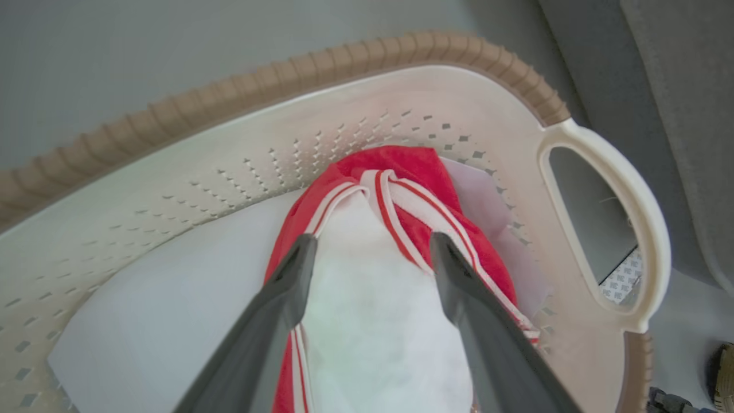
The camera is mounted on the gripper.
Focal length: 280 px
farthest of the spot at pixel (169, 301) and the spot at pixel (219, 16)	The spot at pixel (219, 16).
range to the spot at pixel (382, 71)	12 centimetres.
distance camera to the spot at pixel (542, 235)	15 centimetres.
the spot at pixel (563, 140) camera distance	12 centimetres.
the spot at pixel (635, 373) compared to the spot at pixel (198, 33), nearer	The spot at pixel (635, 373).
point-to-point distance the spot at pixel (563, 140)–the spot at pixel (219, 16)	27 centimetres.
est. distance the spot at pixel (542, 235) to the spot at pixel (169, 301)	22 centimetres.
